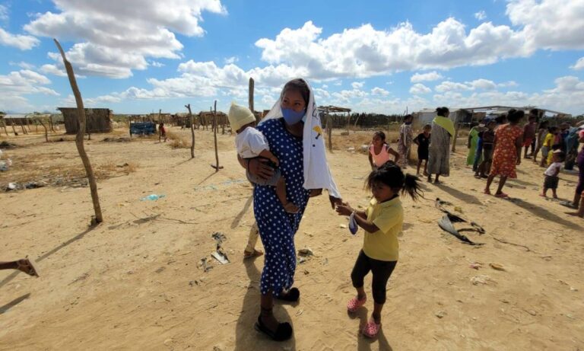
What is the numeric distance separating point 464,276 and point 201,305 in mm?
2715

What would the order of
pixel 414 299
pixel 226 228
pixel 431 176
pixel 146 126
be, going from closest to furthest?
1. pixel 414 299
2. pixel 226 228
3. pixel 431 176
4. pixel 146 126

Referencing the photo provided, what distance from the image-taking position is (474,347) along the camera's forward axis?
2.06 m

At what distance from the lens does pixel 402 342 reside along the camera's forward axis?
2115 millimetres

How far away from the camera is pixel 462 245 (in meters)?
3.68

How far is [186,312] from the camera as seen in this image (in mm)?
2467

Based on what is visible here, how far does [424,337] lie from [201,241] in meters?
2.85

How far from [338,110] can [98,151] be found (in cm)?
1548

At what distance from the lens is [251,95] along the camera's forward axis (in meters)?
6.92

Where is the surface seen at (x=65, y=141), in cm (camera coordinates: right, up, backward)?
(-1417, 209, -1727)

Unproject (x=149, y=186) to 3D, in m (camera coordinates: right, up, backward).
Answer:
(-3.62, -0.27, -7.02)

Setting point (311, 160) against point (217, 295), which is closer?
point (311, 160)

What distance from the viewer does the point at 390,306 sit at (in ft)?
8.21

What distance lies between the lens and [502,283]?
2.83 meters

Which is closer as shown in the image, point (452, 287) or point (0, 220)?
point (452, 287)

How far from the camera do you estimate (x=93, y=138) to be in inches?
800

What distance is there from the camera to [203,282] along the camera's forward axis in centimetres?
291

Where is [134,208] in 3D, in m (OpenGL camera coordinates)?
(-3.04, -0.63, -5.34)

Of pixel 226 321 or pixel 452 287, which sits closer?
pixel 226 321

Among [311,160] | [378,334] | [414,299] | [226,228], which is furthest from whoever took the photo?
[226,228]

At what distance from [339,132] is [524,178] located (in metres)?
17.5

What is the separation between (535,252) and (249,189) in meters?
5.07

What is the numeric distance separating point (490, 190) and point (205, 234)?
251 inches
